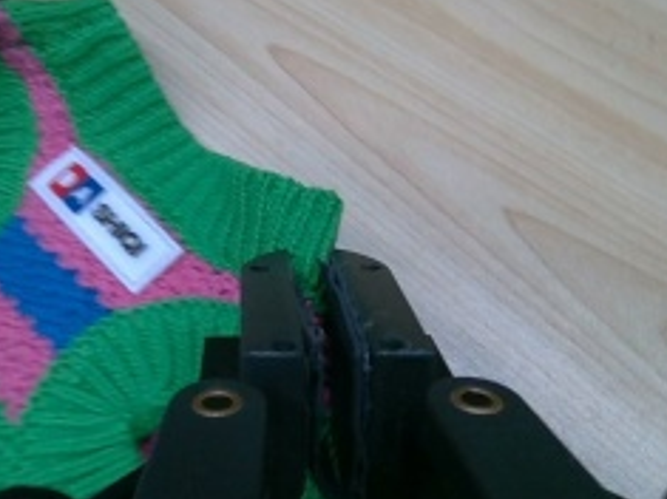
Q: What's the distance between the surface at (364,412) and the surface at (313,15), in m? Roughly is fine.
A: Roughly 0.13 m.
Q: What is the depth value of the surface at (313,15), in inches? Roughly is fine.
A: The surface at (313,15) sits about 7 in away.
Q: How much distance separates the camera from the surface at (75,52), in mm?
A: The depth is 142 mm.
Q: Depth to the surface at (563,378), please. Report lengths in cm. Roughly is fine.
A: I'd say 13 cm.
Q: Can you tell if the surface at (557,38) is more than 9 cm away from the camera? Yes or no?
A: Yes
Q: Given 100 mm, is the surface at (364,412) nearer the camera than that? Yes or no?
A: Yes
